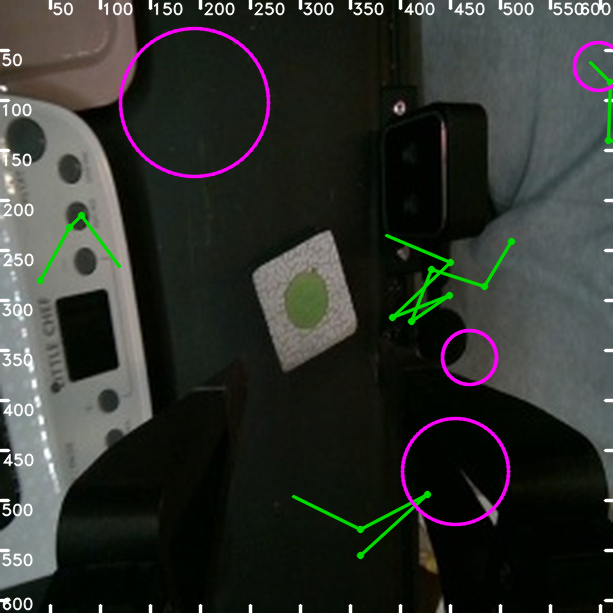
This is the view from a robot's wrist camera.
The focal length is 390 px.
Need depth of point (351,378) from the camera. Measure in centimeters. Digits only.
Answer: 22.9
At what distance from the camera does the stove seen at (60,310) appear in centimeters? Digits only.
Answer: 16.1
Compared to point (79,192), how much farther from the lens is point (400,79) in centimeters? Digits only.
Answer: 4.8
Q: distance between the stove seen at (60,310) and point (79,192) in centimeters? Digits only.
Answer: 3.8
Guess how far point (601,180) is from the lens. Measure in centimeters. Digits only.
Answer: 38.4
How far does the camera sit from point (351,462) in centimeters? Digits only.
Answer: 23.7
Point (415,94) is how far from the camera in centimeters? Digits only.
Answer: 21.2
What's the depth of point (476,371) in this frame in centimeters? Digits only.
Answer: 40.8
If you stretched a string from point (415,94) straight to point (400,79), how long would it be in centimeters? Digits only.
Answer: 1.0
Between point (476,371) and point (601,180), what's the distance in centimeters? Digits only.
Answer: 19.0
